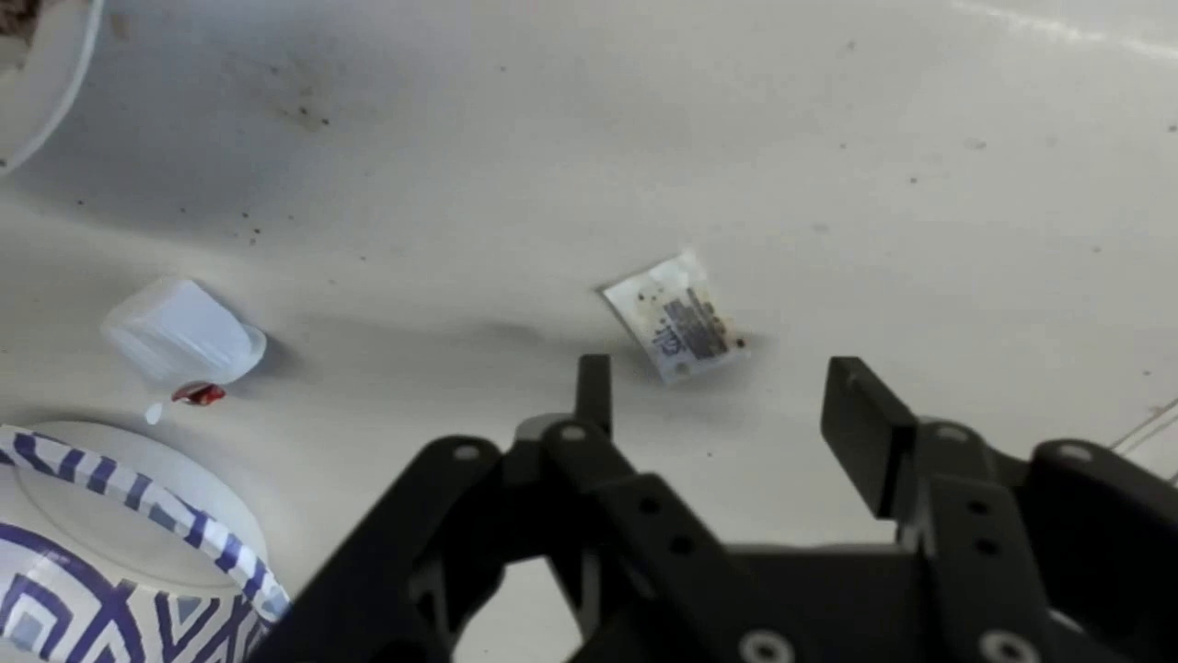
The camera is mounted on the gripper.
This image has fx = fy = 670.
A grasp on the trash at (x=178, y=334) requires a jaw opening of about four centimetres.
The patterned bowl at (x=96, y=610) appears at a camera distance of twenty-nine centimetres.
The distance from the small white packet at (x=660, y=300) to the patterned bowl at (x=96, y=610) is twenty-eight centimetres.
